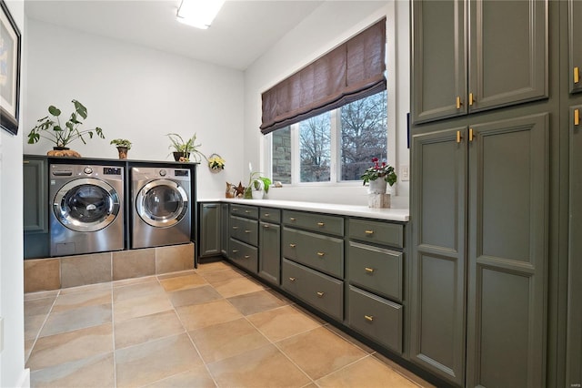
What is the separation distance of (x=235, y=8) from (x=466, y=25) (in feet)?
8.22

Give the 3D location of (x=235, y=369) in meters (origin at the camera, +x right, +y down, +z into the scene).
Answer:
(-0.32, 1.00, 1.66)

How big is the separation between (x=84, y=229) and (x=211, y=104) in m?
2.41

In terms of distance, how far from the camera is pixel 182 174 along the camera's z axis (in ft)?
11.7

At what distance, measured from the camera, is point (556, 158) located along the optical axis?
1.10 meters

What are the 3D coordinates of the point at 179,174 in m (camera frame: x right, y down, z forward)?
(-1.36, -0.24, 3.54)

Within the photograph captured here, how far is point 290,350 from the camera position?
185cm

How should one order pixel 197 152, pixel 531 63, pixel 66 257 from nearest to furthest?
pixel 531 63 < pixel 66 257 < pixel 197 152

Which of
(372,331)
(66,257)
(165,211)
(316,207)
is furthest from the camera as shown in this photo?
(165,211)

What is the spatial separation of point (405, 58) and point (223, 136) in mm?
3015

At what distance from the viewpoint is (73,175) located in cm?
297

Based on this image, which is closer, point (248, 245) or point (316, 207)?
point (316, 207)

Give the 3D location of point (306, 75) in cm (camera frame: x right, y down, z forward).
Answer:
(17, -135, 331)

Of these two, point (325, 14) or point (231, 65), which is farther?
point (231, 65)

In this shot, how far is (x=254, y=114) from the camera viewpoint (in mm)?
4426

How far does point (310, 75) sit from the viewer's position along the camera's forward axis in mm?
3232

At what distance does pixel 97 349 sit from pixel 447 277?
212 cm

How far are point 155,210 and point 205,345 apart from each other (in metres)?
2.03

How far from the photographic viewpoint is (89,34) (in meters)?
3.58

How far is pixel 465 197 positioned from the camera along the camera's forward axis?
1342 mm

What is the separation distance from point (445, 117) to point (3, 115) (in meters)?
1.94

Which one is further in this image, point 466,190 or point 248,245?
point 248,245

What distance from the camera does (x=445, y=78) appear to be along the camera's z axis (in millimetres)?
1443
